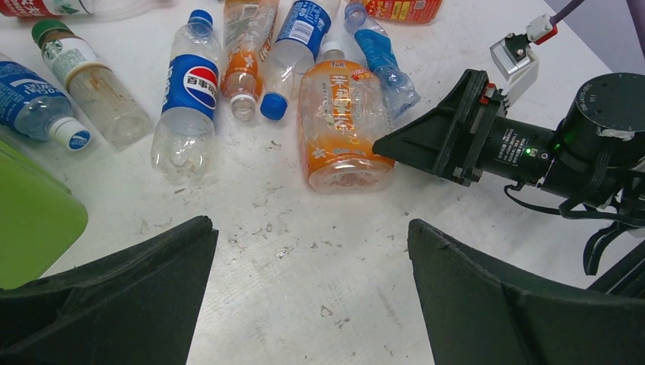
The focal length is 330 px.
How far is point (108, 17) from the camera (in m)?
0.44
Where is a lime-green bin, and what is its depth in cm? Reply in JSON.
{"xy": [43, 216], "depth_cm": 28.5}
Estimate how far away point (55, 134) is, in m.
0.34
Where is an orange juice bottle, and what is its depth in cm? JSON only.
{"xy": [343, 118], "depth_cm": 36.4}
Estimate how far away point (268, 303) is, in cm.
35.1
